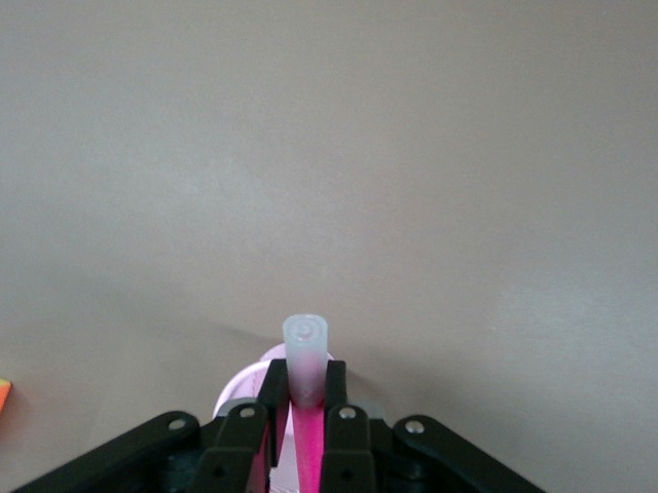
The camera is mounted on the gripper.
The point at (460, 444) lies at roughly 4 inches from the camera.
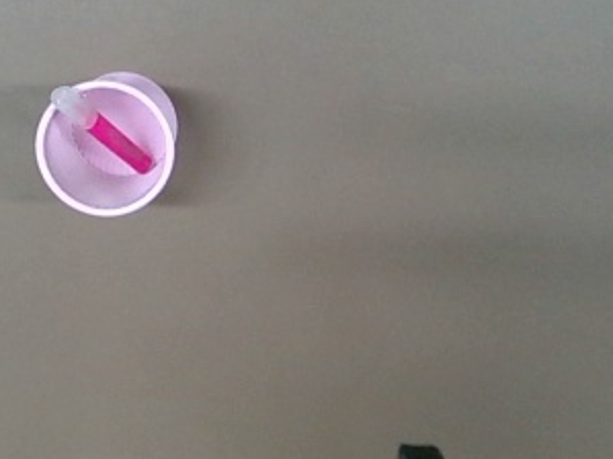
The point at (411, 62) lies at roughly 24 inches from the camera.
